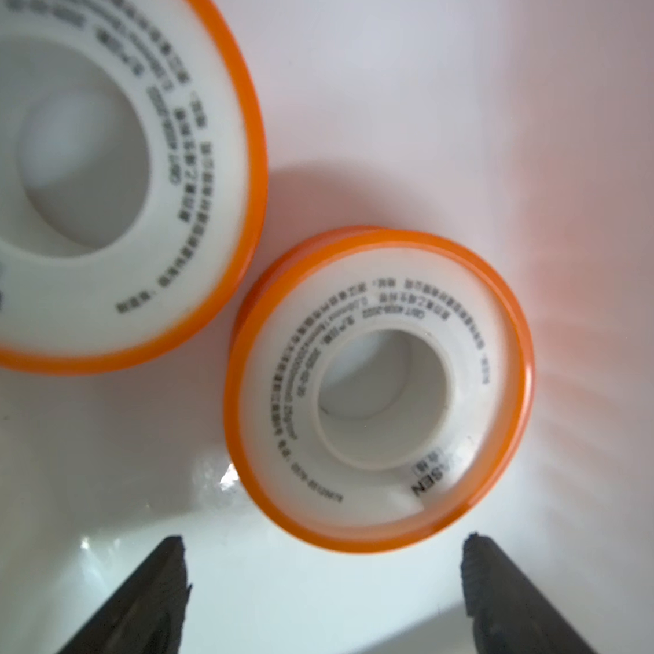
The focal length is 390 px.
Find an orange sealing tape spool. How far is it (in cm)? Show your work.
Pixel: (431, 342)
Endpoints: (228, 371), (528, 412)
Apparent size = sqrt((528 - 228)^2 + (412 - 371)^2) = 303 px
Real size: about 6.5 cm
Distance from the camera = focal length * real size / apparent size = 390 * 6.5 / 303 = 8.4 cm
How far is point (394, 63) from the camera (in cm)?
8.9
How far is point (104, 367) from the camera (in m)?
0.07
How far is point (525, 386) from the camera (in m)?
0.09
